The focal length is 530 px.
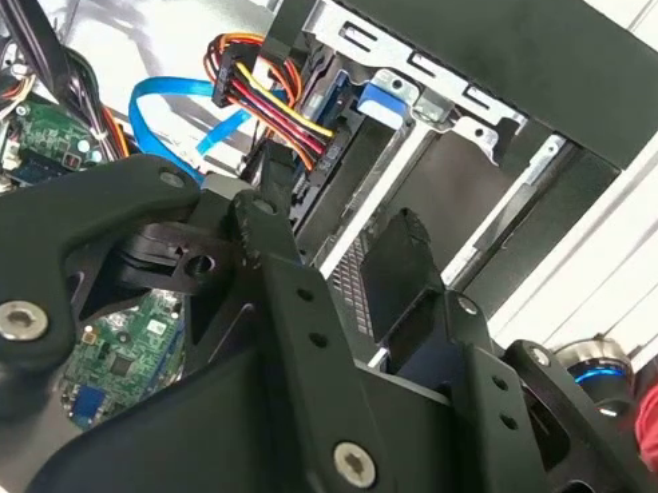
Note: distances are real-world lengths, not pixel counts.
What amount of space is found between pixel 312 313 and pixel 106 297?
0.039 metres

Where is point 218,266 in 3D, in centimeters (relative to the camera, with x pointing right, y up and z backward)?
(-2.3, -0.4, -11.0)

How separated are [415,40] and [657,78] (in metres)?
0.080

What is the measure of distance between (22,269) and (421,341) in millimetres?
78

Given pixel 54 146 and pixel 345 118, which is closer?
pixel 345 118

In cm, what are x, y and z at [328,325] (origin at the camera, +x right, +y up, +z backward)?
(0.0, -1.2, -8.5)

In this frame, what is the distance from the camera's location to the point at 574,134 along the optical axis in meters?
0.181

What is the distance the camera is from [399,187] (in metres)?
0.372

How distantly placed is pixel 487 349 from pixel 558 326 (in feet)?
1.248

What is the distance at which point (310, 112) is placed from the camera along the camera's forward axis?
0.656ft

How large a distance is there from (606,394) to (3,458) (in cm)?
46.0

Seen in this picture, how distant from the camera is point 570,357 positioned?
45.1 cm

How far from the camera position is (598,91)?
0.572ft

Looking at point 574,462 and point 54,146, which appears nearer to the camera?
point 574,462

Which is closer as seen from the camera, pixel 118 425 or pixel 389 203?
pixel 118 425

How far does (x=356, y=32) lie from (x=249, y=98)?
48 mm

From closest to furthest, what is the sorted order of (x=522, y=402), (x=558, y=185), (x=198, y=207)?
(x=522, y=402)
(x=198, y=207)
(x=558, y=185)

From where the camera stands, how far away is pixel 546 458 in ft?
0.337

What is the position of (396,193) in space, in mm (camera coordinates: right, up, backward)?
(47, 38, -374)

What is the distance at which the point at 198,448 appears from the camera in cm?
6.3

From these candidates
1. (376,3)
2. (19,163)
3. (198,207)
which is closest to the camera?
(198,207)

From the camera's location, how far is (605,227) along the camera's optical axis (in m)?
0.406

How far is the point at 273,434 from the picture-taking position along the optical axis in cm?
6.9
